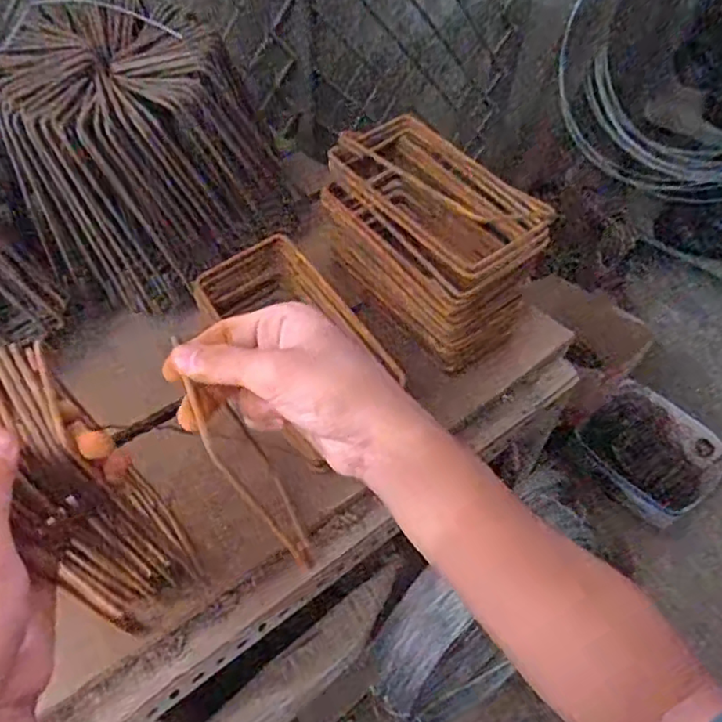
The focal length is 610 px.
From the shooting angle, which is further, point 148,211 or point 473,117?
point 473,117

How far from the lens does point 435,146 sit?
58.3 centimetres

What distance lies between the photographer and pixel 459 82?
56.94 inches

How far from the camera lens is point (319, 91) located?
120.1 cm

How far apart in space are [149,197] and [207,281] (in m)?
0.113

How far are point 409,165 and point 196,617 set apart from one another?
1.436 ft

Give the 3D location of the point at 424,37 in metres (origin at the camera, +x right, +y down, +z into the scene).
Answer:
(0.137, -0.696, 1.317)

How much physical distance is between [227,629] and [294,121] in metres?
0.964

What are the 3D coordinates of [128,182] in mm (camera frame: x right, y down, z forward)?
(-217, -167, 574)

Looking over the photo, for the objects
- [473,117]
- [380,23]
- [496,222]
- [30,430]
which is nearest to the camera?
[30,430]

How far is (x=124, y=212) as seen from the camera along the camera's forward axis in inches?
22.91

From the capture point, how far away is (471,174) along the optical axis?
0.560m

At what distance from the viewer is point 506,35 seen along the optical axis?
146.8cm

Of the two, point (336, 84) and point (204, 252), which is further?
point (336, 84)

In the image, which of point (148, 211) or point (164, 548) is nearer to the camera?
point (164, 548)

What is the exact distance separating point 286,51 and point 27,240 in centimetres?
69.6

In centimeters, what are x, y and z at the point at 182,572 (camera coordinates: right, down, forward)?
(-13.6, 16.1, 46.5)

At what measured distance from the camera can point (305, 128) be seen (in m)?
1.199

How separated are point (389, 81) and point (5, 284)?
1.022 meters

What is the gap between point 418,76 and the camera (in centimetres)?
137.5

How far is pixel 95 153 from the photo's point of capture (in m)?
0.557

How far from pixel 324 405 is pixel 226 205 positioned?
0.373 m

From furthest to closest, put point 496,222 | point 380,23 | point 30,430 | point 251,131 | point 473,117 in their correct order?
point 473,117, point 380,23, point 251,131, point 496,222, point 30,430
